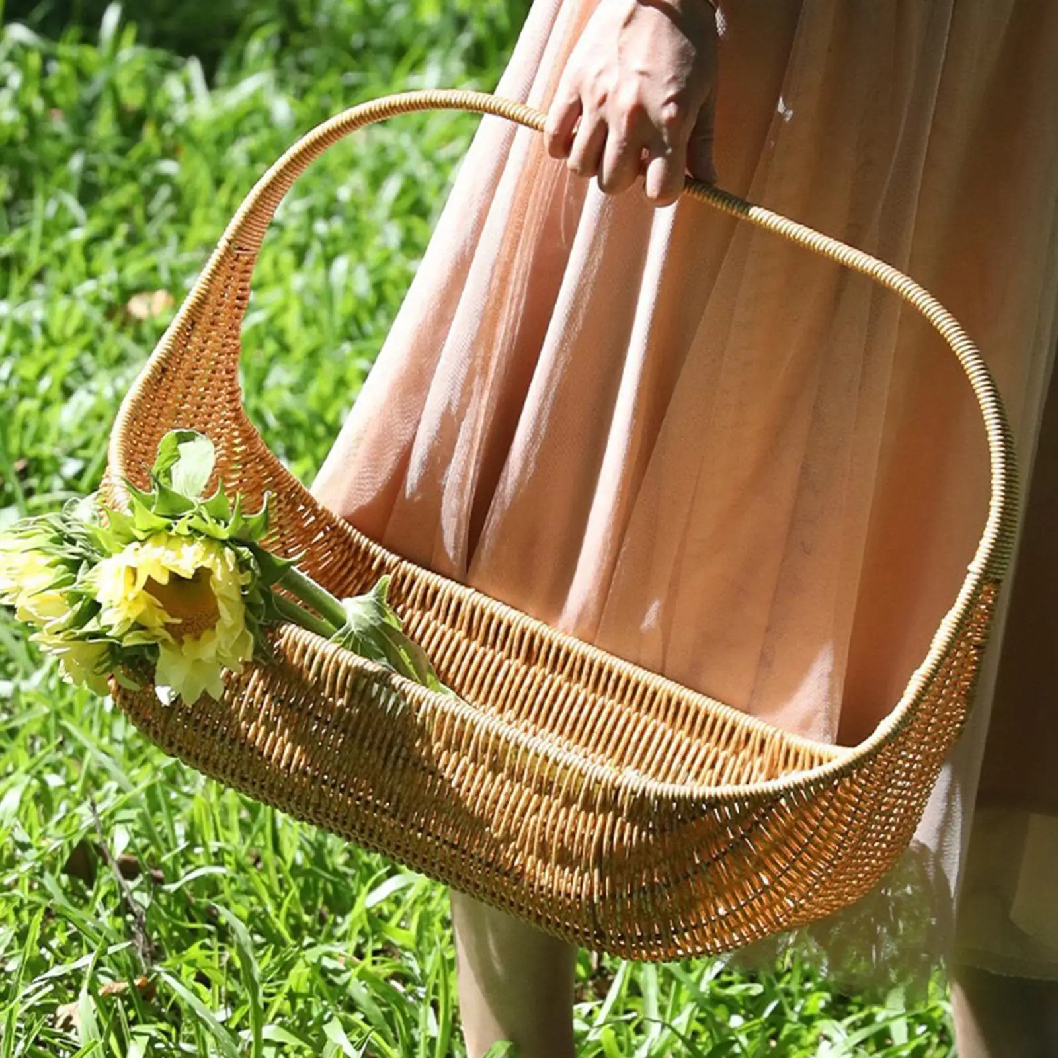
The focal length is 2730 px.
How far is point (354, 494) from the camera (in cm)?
168.7
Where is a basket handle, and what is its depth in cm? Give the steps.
Pixel: (759, 216)
Opposite edges: (283, 159), (1000, 400)
Size in pixels = sqrt((1000 - 283)**2 + (400 - 159)**2) = 756 px
Actual size ~ 39.2 cm
Distance from the camera = focal length * actual size / size in pixels = 2730 * 39.2 / 756 = 141.6 cm
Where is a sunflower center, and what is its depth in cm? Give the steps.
Pixel: (186, 603)
Opposite edges: (169, 574), (205, 629)
Size in pixels = sqrt((205 - 169)**2 + (629 - 574)**2) = 66 px
Actual size ~ 3.6 cm
Distance from the camera = focal length * actual size / size in pixels = 2730 * 3.6 / 66 = 148.9 cm
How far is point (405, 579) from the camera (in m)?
1.73
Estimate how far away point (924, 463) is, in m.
1.54
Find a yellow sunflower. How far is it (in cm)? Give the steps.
Pixel: (179, 608)
Opposite edges: (126, 547), (236, 672)
Size in pixels = sqrt((236 - 126)**2 + (672 - 547)**2) = 167 px
Actual size ~ 8.9 cm
Distance from the camera = focal length * actual size / size in pixels = 2730 * 8.9 / 167 = 145.5 cm
